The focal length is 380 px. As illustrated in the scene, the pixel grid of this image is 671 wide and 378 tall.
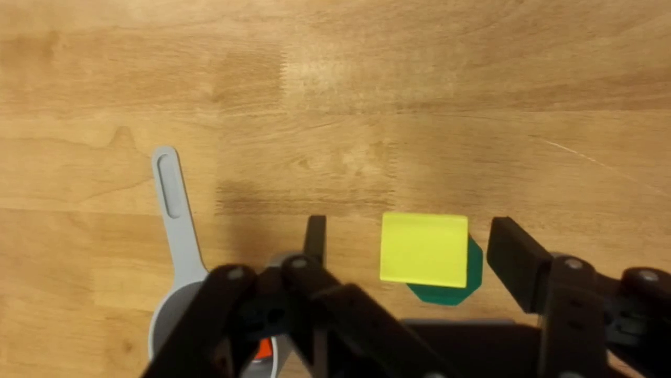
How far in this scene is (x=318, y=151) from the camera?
0.28 m

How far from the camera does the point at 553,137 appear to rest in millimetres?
240

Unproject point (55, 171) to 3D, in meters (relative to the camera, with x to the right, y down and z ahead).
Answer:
(-0.241, -0.016, 0.329)

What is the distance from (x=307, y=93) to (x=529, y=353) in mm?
228

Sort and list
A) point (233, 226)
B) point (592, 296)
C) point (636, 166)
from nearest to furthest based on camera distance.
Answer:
point (592, 296), point (636, 166), point (233, 226)

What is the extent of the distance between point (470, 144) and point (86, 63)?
0.31 meters

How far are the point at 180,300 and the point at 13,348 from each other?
226 millimetres

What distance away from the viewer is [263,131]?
28.5 cm

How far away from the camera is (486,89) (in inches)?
9.81

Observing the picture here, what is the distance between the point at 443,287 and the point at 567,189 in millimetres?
121

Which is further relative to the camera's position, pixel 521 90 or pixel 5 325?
pixel 5 325

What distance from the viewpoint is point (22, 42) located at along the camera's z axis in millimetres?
337

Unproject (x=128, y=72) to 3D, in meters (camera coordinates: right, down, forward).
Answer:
(-0.170, -0.096, 0.312)

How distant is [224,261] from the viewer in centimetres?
29.3

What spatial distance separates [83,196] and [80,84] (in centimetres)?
9.4

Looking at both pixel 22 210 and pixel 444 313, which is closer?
pixel 444 313

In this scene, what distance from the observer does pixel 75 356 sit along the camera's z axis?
32.6 centimetres

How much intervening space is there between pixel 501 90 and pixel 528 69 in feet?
0.07

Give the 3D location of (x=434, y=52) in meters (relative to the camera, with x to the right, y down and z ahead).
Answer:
(0.065, -0.093, 0.256)

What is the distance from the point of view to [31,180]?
0.34 meters

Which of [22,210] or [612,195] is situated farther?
[22,210]

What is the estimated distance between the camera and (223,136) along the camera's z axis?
293mm

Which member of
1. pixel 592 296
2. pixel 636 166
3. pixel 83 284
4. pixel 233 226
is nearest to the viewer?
pixel 592 296
